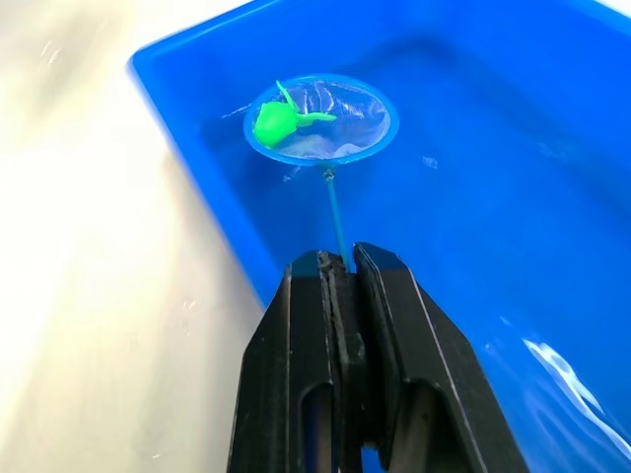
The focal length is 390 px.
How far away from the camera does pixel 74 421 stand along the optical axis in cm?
17.0

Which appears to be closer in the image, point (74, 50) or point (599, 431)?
point (599, 431)

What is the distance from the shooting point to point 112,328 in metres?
0.188

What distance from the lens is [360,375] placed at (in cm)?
6.1

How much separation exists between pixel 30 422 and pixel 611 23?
317 mm

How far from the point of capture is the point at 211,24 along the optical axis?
0.195 m

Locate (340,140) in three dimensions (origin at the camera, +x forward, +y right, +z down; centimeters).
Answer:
(18.3, 1.1, -4.4)

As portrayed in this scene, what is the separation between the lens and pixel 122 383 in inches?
6.90

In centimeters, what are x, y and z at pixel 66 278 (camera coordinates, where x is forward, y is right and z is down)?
(20.3, -13.3, 2.4)

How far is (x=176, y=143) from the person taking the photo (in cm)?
16.8

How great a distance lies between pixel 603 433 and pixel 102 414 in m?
0.203

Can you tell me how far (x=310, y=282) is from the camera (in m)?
0.072

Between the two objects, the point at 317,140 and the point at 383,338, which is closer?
the point at 383,338

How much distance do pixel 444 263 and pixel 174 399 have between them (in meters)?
0.136

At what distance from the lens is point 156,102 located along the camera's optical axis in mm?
178

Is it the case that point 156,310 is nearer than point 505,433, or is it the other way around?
point 505,433

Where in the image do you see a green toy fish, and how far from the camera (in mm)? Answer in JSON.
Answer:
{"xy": [276, 120], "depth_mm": 180}

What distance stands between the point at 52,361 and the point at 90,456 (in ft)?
0.161
